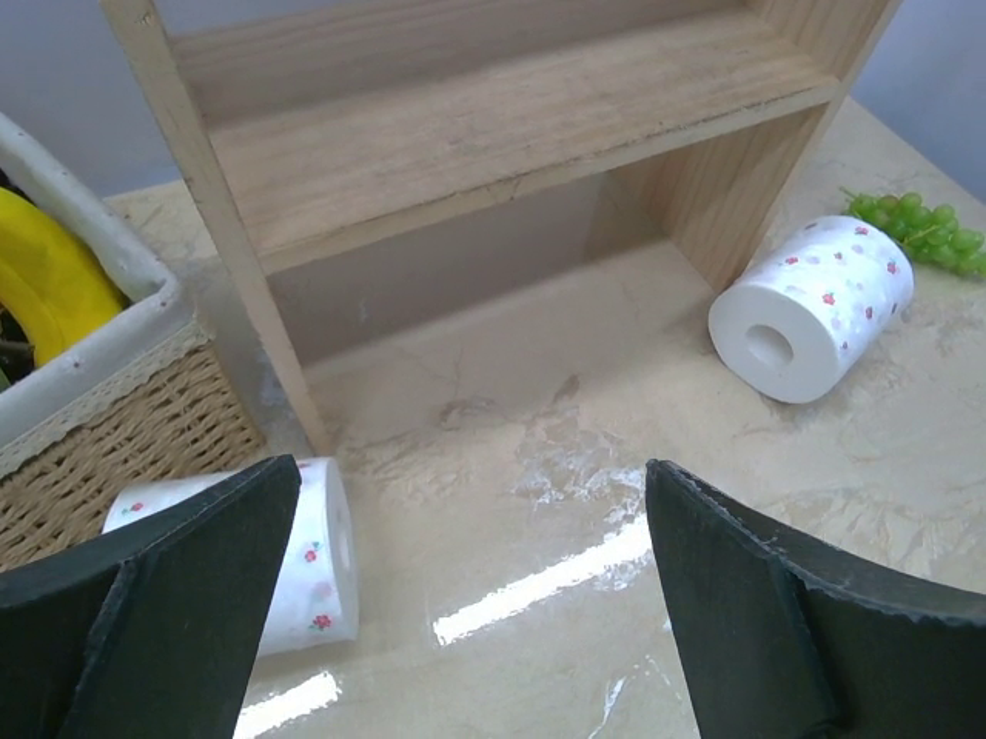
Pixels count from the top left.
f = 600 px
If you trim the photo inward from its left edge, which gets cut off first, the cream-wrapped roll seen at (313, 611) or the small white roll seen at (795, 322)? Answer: the cream-wrapped roll
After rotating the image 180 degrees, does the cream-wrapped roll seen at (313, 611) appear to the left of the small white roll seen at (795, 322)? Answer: no
